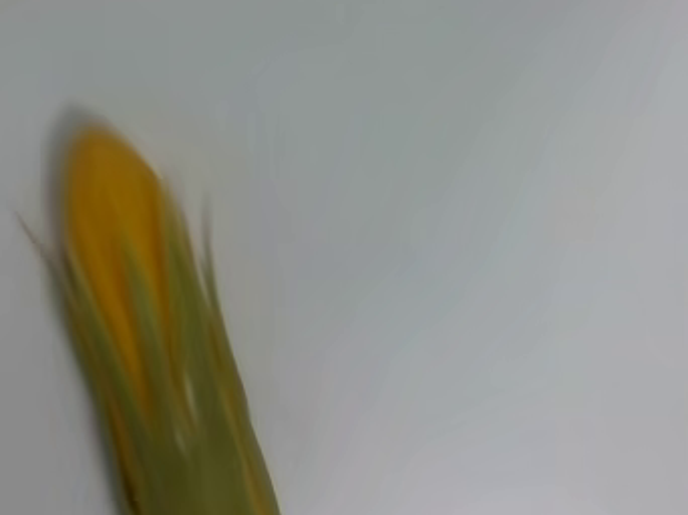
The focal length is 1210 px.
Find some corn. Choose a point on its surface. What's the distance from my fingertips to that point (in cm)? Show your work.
Where the fingertips would meet: pixel (340, 401), depth ≈ 12.0 cm
Corn: pixel (157, 363), depth ≈ 39.0 cm
Ahead = object depth - fingertip depth = 39.0 - 12.0 = 27.0 cm
Right of the fingertips ≈ -4.8 cm
Down from the fingertips ≈ 5.7 cm
Total distance = √(ahead² + right² + down²) = √(27.0² + (-4.8)² + 5.7²) = 28.0 cm
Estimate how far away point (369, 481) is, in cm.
44.0
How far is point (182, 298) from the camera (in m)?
0.396
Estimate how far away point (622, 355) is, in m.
0.459
